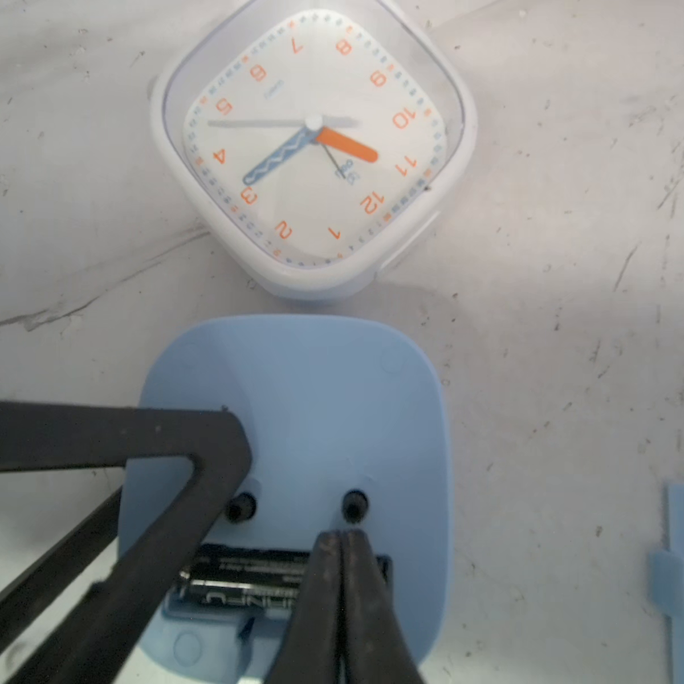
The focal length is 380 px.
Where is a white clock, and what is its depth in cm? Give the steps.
Location: (317, 122)
Opposite edges: (209, 225), (428, 39)
Apparent size = sqrt((428 - 209)^2 + (225 - 39)^2) = 287 px
Physical size ≈ 8.8 cm
Distance from the camera = focal length * physical size / apparent size = 380 * 8.8 / 287 = 11.7 cm
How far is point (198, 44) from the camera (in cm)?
12.0
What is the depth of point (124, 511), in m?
0.104
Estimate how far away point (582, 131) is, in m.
0.157
